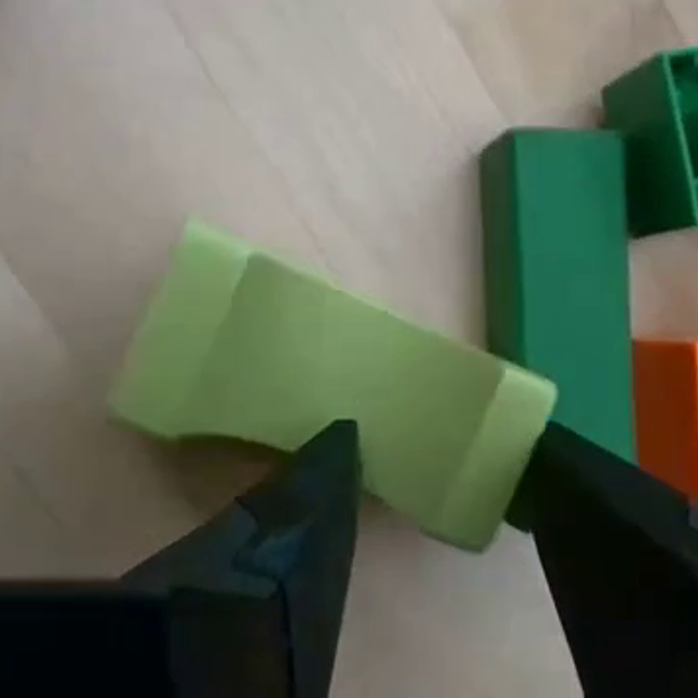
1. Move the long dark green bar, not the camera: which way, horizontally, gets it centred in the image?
left
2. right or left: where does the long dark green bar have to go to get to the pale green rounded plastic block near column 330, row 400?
left
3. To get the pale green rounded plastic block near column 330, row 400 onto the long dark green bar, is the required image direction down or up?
up
